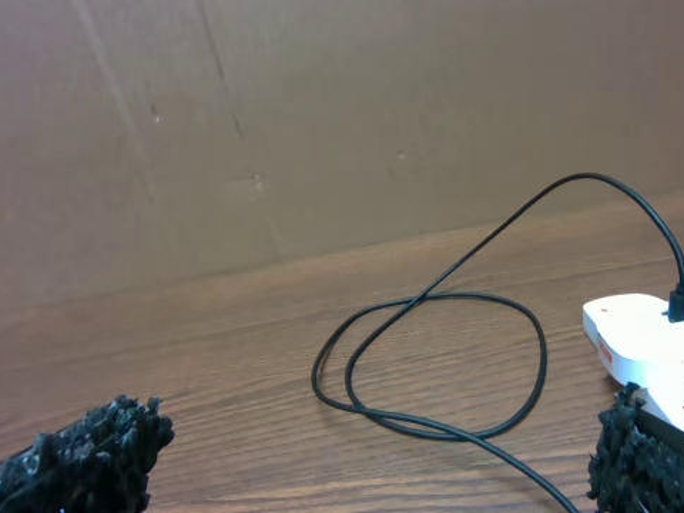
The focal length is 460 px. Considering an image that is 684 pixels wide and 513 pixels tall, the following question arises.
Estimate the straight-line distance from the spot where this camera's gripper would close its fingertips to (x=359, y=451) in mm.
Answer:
253

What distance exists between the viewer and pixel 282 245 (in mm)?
656

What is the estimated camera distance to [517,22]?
50.9cm

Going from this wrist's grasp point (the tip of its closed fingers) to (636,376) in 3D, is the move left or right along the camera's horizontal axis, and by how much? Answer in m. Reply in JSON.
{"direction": "right", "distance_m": 0.177}

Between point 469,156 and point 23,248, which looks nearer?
point 469,156

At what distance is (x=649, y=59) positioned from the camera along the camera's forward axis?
0.508m

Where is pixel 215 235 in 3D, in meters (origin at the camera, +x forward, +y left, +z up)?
(0.660, 0.174, 0.029)

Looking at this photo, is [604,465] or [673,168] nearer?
[604,465]

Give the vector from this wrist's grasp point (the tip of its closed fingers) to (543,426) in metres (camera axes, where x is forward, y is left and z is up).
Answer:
(0.205, -0.128, -0.080)

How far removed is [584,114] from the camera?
542mm

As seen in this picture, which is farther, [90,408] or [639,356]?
[90,408]

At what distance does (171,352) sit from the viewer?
20.19 inches

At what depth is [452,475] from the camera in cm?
28.8

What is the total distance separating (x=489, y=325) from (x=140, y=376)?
13.79 inches

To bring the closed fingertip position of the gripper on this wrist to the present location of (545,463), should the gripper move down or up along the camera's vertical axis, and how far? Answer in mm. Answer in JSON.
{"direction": "down", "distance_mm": 94}

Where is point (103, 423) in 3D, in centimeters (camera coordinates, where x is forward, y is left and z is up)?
(8.2, 4.0, -2.8)

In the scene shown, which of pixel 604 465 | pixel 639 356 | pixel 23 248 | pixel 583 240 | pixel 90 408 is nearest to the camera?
pixel 604 465

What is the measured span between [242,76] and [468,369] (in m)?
0.430

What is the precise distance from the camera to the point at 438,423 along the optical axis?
0.309 meters

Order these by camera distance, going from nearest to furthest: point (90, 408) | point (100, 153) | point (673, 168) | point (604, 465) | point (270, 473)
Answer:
point (604, 465)
point (270, 473)
point (90, 408)
point (673, 168)
point (100, 153)

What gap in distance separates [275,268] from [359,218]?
0.441ft

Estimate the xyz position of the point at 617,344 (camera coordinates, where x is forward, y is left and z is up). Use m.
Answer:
(0.281, -0.177, -0.056)

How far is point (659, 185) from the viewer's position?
567 mm

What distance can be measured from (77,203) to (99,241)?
0.059 m

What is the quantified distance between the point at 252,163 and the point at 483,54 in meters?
0.315

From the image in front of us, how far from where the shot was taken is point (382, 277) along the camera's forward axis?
21.51 inches

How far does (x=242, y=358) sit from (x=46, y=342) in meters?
0.312
